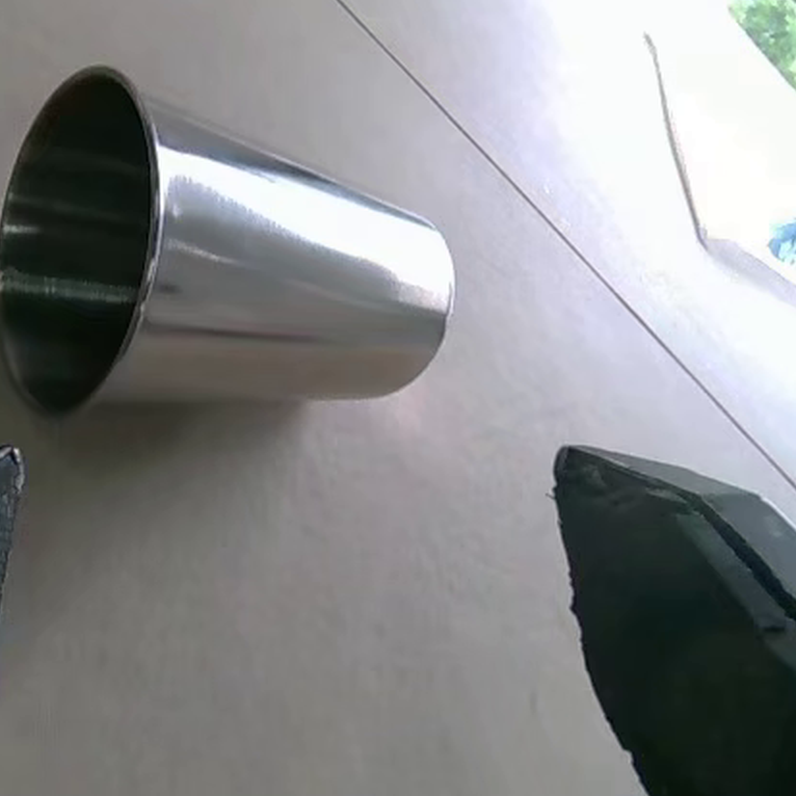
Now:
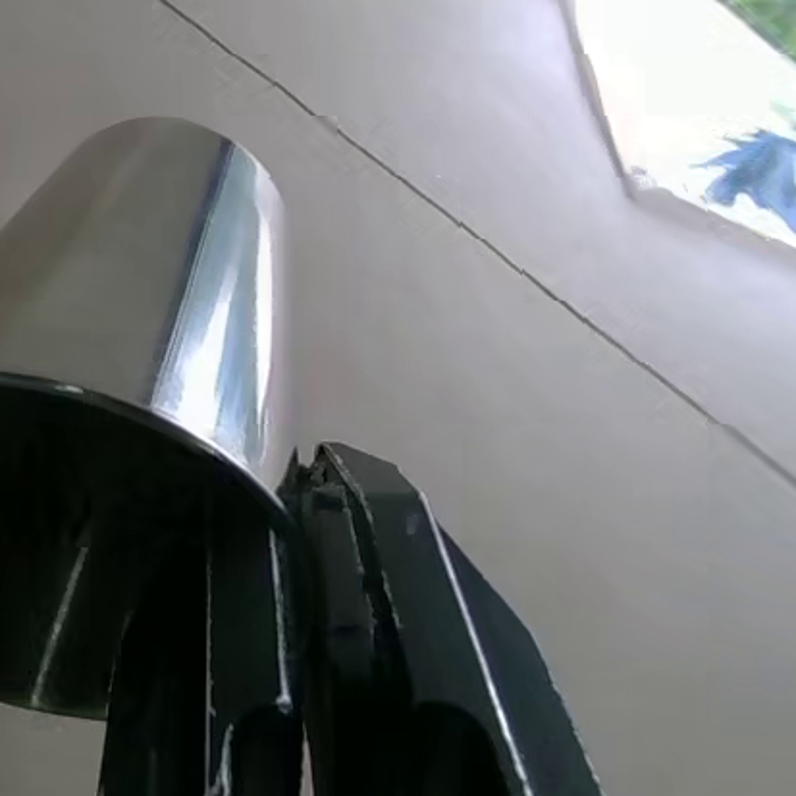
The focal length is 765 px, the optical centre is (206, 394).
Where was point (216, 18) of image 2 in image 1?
[372, 30]
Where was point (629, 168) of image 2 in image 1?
[702, 218]
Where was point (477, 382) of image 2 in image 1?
[570, 371]
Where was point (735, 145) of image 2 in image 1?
out of view
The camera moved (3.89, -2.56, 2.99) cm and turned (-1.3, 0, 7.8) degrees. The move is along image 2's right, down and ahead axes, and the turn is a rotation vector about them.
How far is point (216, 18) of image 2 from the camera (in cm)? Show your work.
Match in image 1: (372, 30)
Lens distortion: small
Corrected for the turn = (372, 30) rotated by (1.3, 0, -7.8) degrees = (321, -11)
Parallax in x = 321 - 216 = 105 px
Pixels from centre = 321 - 206 = 115 px
Depth = (focal length · move right - pixels from centre · move ahead) / parallax = (765 · 3.89 - 115 · 2.99) / 105 = (2975.85 - 343.85) / 105 = 2632 / 105 = 25.1 cm
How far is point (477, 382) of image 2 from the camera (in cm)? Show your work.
Match in image 1: (570, 371)
Lens distortion: small
Corrected for the turn = (570, 371) rotated by (1.3, 0, -7.8) degrees = (563, 304)
Parallax in x = 563 - 477 = 86 px
Pixels from centre = 563 - 206 = 357 px
Depth = (focal length · move right - pixels from centre · move ahead) / parallax = (765 · 3.89 - 357 · 2.99) / 86 = (2975.85 - 1067.43) / 86 = 1908.42 / 86 = 22.2 cm
